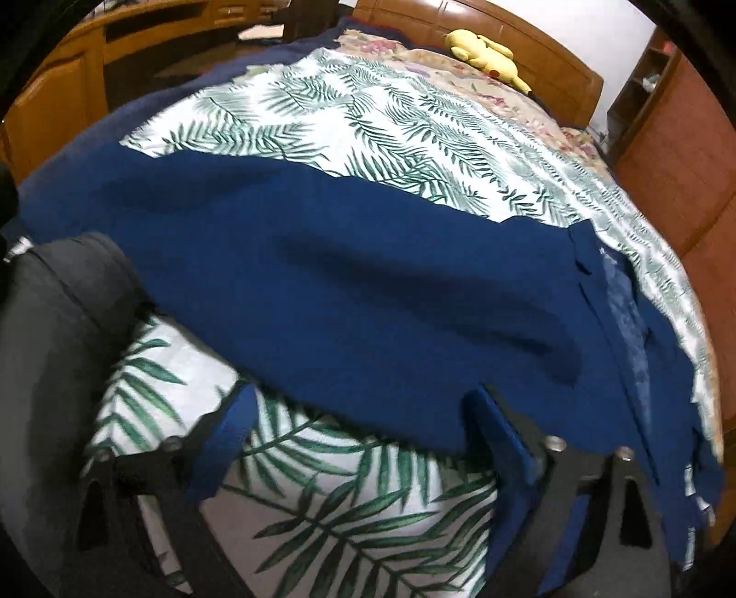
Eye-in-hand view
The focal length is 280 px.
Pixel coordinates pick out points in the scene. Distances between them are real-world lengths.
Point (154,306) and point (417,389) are 12.9 centimetres apart.
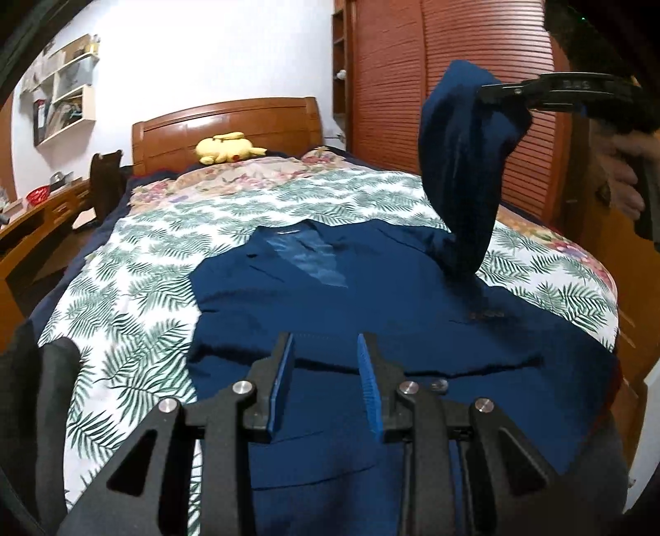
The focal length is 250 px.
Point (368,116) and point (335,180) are 77.0 centimetres apart.
